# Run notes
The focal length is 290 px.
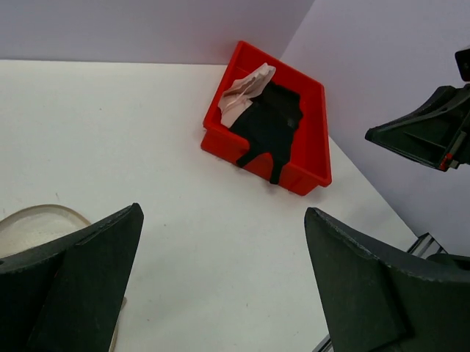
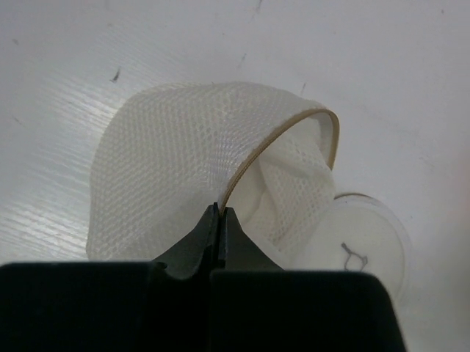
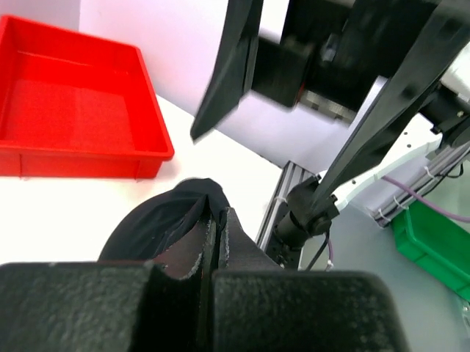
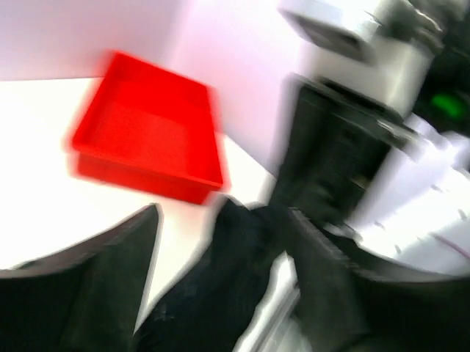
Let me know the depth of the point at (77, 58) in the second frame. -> approx. 21.6 cm
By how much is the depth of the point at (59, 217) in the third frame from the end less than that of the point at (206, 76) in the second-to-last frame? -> 54.9 cm
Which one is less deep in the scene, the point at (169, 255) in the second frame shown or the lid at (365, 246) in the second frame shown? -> the point at (169, 255) in the second frame shown
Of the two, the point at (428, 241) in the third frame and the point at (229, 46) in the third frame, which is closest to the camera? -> the point at (229, 46) in the third frame
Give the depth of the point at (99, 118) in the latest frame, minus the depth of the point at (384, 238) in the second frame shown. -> 33.6 cm
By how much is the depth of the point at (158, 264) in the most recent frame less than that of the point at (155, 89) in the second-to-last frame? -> 37.5 cm
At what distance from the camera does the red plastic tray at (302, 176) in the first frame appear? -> approx. 58.5 cm
